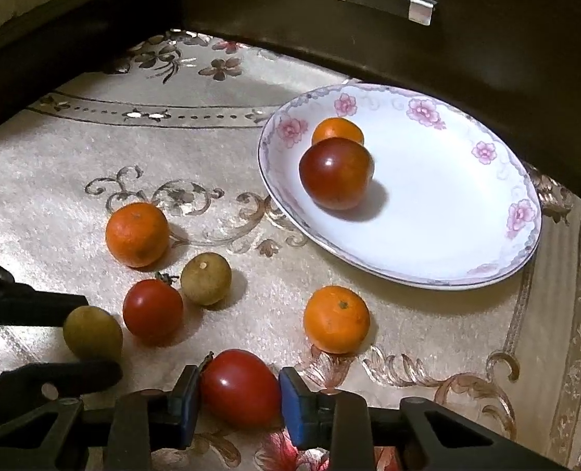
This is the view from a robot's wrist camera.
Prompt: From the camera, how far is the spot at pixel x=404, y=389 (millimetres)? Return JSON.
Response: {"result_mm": 165}

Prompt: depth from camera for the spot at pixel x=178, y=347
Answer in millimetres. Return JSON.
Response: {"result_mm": 170}

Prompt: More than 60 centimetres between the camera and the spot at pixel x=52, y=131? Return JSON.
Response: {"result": false}

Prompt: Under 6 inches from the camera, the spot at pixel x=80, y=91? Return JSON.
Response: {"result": false}

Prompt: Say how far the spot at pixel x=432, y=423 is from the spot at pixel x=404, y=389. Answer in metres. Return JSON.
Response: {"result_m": 0.092}

